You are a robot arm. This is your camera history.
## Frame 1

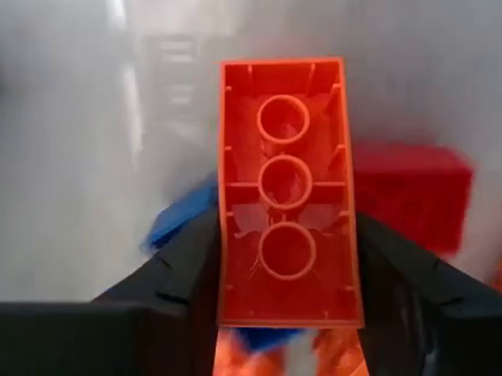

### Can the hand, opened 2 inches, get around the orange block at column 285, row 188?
yes

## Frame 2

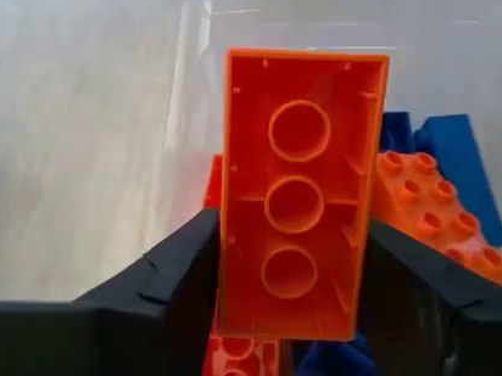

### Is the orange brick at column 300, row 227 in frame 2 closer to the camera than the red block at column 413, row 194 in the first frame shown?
yes

